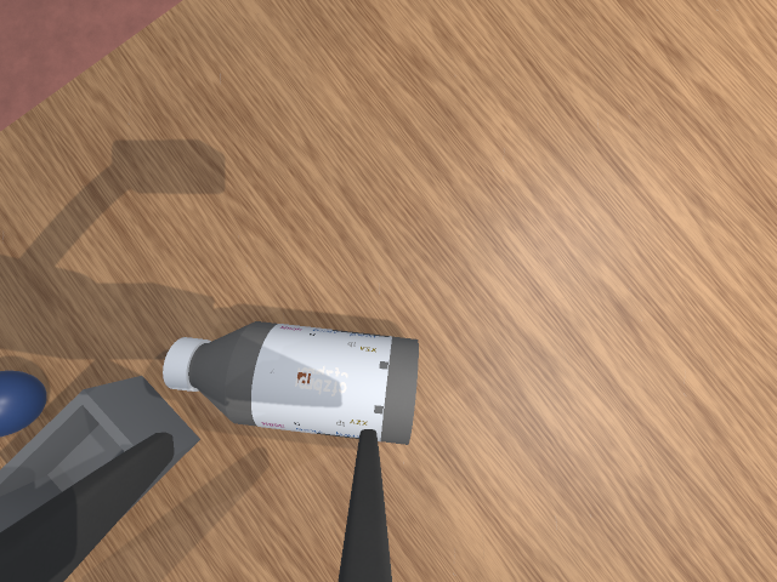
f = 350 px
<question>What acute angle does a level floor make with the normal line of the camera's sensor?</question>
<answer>86°.</answer>
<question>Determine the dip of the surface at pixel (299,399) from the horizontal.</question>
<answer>11°.</answer>
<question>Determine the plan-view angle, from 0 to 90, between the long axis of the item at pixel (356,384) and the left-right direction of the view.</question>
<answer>6°.</answer>
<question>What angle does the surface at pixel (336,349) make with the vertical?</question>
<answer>45°.</answer>
